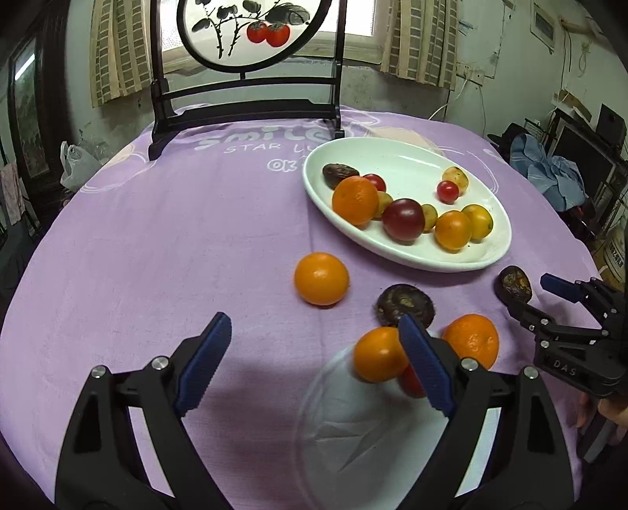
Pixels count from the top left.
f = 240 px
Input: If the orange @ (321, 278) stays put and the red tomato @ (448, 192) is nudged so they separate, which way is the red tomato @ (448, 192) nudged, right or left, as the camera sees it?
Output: right
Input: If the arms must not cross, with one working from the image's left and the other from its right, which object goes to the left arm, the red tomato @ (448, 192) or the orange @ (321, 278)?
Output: the orange
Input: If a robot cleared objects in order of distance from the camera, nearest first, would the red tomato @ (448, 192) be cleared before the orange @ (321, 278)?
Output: no
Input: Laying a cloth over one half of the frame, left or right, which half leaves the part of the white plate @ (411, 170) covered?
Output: right
